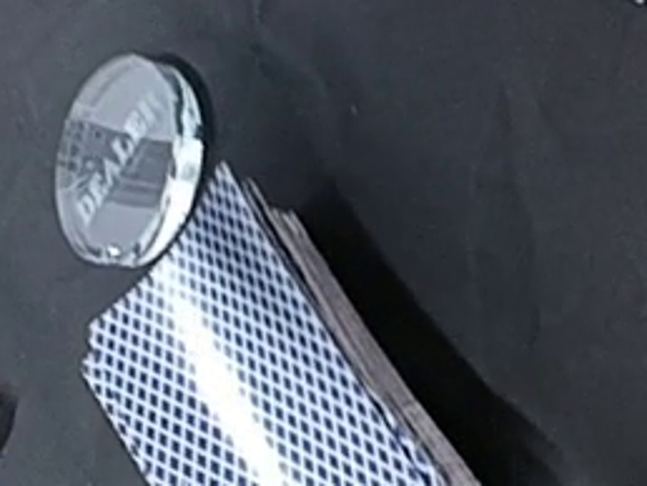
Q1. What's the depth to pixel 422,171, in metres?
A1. 0.175 m

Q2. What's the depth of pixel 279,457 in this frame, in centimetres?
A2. 16.4 cm

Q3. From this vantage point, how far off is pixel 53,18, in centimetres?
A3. 28.6 cm

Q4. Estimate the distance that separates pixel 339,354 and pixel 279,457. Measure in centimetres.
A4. 2.6 cm

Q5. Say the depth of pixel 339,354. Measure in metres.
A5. 0.156 m

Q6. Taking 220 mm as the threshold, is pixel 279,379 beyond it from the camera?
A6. no

